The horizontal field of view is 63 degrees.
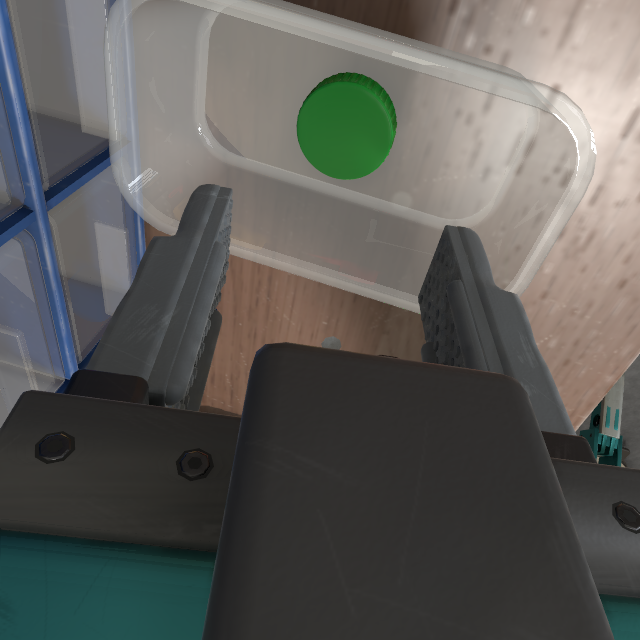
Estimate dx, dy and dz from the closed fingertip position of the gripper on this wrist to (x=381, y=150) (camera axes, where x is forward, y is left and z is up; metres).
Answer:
(0.055, -0.021, 0.047)

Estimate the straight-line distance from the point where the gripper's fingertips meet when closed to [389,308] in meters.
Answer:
0.132

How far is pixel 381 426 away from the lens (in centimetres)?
5.0

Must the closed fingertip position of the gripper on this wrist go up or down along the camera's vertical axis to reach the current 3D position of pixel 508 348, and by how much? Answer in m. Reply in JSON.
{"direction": "down", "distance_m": 0.028}

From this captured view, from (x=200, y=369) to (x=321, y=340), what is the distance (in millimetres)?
189

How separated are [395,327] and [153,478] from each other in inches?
9.23

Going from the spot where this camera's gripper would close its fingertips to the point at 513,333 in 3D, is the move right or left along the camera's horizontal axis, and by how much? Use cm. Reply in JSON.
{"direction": "right", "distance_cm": 4.0}

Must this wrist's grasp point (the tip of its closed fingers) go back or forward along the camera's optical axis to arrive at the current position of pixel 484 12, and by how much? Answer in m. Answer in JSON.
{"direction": "forward", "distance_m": 0.033}

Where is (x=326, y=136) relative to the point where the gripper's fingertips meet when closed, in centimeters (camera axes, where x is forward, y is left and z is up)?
(5.7, 0.1, 5.3)

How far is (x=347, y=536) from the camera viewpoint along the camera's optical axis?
0.041 m

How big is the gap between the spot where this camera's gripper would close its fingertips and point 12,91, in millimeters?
114

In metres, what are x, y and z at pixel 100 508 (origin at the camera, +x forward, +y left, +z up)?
(0.062, 0.026, -0.022)

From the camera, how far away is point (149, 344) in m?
0.094

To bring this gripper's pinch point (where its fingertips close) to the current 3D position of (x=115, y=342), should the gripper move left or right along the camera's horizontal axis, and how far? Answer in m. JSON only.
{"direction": "left", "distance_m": 0.041}

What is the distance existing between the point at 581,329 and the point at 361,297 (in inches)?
4.47

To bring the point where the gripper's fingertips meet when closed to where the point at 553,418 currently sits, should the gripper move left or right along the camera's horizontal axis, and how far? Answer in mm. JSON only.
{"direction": "right", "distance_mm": 41}

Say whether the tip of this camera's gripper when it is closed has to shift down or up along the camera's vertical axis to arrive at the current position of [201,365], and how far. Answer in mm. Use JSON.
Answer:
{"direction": "down", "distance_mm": 33}

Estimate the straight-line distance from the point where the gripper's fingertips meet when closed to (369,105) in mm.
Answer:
78

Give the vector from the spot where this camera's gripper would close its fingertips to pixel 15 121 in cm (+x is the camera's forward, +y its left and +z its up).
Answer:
(1.5, 10.5, 4.3)

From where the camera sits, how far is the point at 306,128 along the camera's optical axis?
0.213 metres
